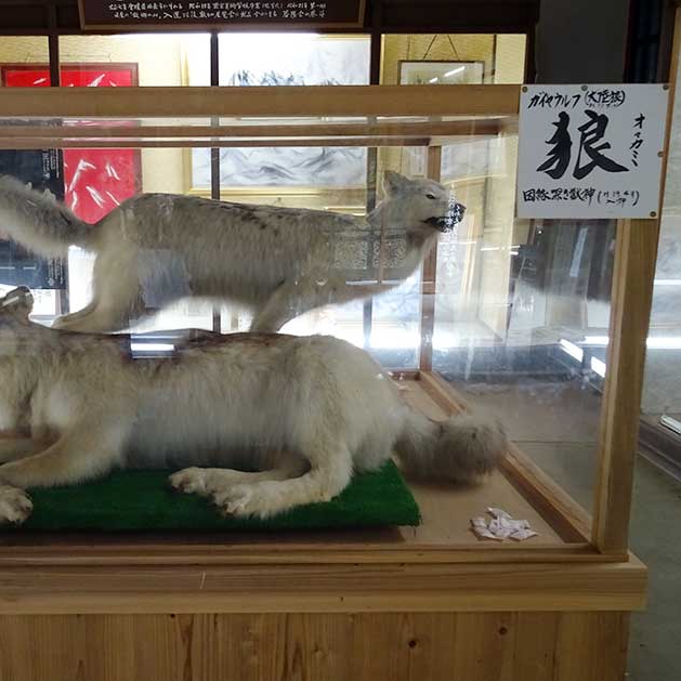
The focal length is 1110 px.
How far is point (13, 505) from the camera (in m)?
2.472
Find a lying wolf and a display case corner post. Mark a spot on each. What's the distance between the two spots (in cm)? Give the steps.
Lying wolf: pixel (184, 414), depth: about 261.3 cm
Display case corner post: pixel (625, 378), depth: about 237.4 cm
Gap in the image plane: about 95.3 cm
Depth gap = 261.3 - 237.4 = 23.9 cm
Distance = sqrt(gap in the image plane^2 + depth gap^2) = sqrt(95.3^2 + 23.9^2) = 98.3 cm
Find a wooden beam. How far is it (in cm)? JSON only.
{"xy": [196, 129], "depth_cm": 257.8}
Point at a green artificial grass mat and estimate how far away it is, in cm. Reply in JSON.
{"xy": [130, 505], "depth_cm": 251.1}
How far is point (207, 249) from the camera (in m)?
2.706
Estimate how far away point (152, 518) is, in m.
2.497
